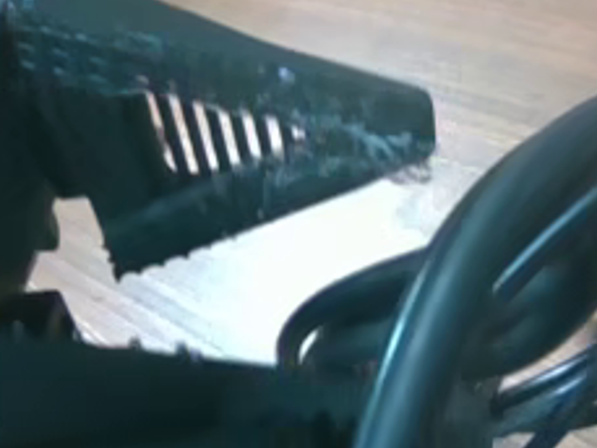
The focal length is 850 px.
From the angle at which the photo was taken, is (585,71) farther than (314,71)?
Yes

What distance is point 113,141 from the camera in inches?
6.62

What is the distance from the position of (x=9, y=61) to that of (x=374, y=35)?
1.731 ft

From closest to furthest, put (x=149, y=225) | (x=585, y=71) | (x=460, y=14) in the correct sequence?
(x=149, y=225) → (x=585, y=71) → (x=460, y=14)

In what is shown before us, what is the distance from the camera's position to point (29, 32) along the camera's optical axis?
0.15 meters

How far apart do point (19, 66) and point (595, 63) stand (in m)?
0.48

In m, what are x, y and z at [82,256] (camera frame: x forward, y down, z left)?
(0.645, 0.023, 0.161)

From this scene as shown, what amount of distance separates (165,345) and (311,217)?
128 millimetres

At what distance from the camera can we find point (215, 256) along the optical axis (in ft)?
1.95

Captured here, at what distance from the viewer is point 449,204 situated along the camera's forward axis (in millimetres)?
539

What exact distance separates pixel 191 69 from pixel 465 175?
0.42 m

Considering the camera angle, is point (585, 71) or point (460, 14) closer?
point (585, 71)

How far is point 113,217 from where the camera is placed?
0.18 metres

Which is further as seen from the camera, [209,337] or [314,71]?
[209,337]

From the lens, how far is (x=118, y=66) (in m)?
0.15

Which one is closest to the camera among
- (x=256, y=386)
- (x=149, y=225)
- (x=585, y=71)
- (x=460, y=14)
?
(x=256, y=386)

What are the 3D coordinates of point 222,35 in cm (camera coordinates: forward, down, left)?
(15.6, -3.5, 1.4)

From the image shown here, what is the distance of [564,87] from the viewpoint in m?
0.56

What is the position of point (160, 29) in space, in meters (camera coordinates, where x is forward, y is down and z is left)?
(0.153, -0.036, 0.025)

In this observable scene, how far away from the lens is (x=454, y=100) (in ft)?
1.92

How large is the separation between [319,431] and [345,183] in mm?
80

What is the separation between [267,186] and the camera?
0.17 metres
